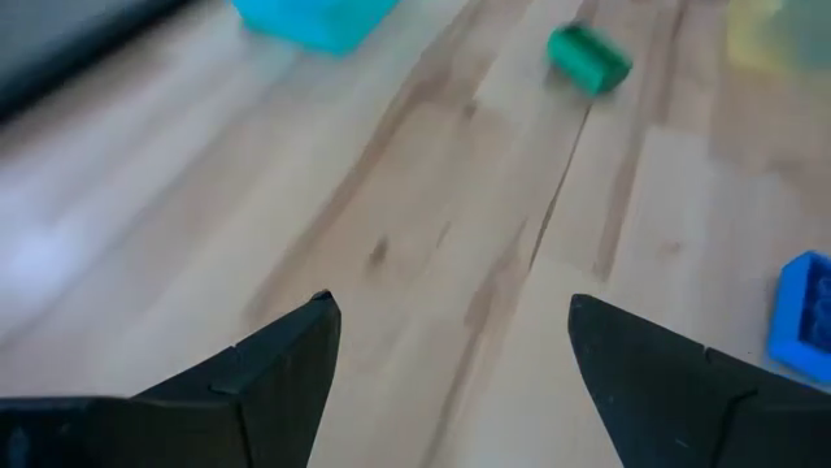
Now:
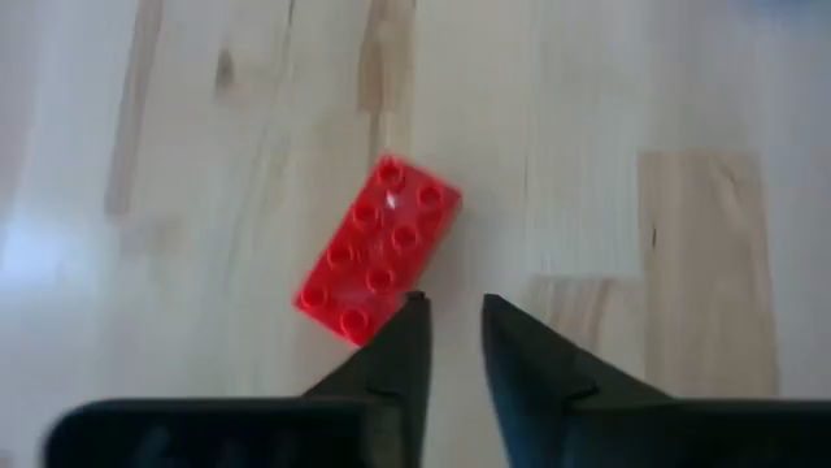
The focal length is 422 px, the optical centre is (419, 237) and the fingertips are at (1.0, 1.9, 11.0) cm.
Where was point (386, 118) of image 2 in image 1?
[482, 341]
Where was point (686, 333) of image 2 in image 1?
out of view
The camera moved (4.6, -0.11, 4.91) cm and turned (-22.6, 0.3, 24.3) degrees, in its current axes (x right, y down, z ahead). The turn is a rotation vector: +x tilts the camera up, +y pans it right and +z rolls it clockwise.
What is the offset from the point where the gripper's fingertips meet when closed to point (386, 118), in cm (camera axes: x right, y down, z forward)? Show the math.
Same point in image 1: (482, 341)
Lens distortion: small
Without the rotation = (482, 341) rotated by (22.6, -0.3, -24.3) degrees = (481, 142)
Parallax in x = 481 − 386 = 95 px
Pixels from centre = 481 − 419 = 62 px
Depth = (focal length × move right − pixels from centre × move ahead) ÷ parallax = (422 × 4.6 − 62 × 4.91) ÷ 95 = (1941.2 − 304.42) ÷ 95 = 1636.78 ÷ 95 = 17.2 cm
Right of the camera = (x − centre x) × depth ÷ focal length = (386 − 419) × 17.2 ÷ 422 = -1.3 cm
Down from the camera = (y − centre y) × depth ÷ focal length = (118 − 237) × 17.2 ÷ 422 = -4.9 cm
Offset = (right, down, depth) − fingertips = (-1.3, -4.9, 17.2) − (1.0, 1.9, 11.0) = (-2.3, -6.8, 6.2) cm
Would the fingertips close on that exact spot? no
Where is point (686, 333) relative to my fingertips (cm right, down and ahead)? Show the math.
Same point in image 1: out of view, so can't triangulate
Depth by eye ≈ 14.9 cm
Right of the camera = (x − centre x) × depth ÷ focal length = (686 − 419) × 14.9 ÷ 422 = 9.4 cm
Down from the camera = (y − centre y) × depth ÷ focal length = (333 − 237) × 14.9 ÷ 422 = 3.4 cm
Offset = (right, down, depth) − fingertips = (9.4, 3.4, 14.9) − (1.0, 1.9, 11.0) = (8.4, 1.5, 3.9) cm
Would the fingertips close on that exact spot? no
